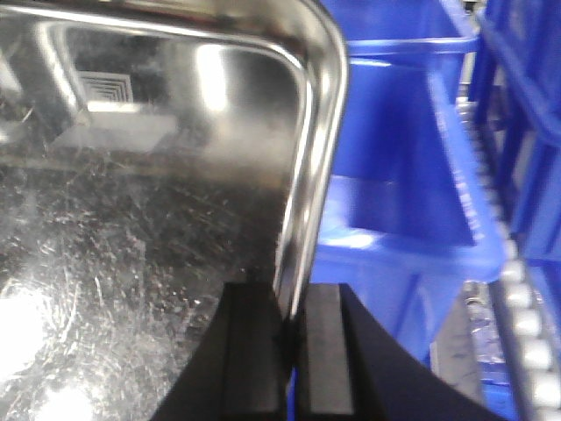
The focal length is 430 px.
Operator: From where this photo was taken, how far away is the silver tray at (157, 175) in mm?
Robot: About 146 millimeters.
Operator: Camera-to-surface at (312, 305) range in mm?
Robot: About 104 millimeters.
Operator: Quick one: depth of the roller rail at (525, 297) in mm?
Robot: About 459 millimeters.
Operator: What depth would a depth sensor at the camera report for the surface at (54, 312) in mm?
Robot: About 155 millimeters.
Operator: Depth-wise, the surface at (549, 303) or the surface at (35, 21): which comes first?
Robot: The surface at (35, 21).
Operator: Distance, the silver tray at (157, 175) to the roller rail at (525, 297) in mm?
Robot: About 448 millimeters.
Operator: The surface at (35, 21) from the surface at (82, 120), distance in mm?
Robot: About 34 millimeters.
